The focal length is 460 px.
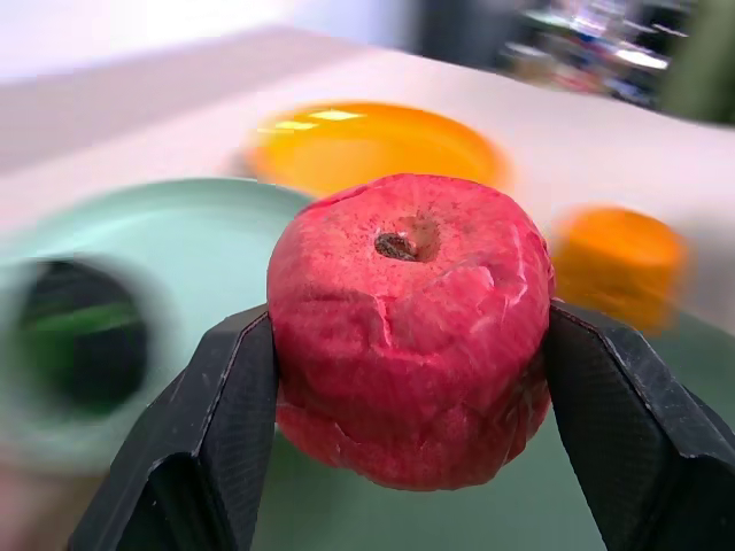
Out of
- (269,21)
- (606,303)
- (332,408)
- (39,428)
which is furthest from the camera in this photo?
(269,21)

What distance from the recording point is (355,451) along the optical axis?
0.088m

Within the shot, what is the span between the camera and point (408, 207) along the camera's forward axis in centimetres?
10.7

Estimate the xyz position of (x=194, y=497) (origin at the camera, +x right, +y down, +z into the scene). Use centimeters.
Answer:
(-2.3, 3.0, 6.1)

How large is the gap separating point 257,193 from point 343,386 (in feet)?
0.771

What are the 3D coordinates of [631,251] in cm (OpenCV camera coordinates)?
(11.8, -1.2, 20.2)

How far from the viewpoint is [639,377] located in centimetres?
6.7

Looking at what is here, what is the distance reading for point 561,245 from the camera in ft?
0.721

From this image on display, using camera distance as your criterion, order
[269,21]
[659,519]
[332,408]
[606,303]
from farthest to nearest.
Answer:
[269,21] → [606,303] → [332,408] → [659,519]

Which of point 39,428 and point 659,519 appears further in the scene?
point 39,428

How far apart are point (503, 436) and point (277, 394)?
46 mm

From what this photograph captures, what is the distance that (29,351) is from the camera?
6.18 inches

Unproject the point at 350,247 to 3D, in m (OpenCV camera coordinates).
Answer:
(-0.003, -0.006, 0.095)

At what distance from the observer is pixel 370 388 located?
0.080 m

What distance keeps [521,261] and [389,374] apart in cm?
3.5

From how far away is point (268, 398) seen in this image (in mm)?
86

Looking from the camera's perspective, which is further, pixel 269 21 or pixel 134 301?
pixel 269 21

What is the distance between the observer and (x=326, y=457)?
93 mm

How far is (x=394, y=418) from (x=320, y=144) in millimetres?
345

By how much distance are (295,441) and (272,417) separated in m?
0.013

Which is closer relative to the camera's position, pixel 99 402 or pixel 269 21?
pixel 99 402

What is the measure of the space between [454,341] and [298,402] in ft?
0.114

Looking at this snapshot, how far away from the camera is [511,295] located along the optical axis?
8.4cm
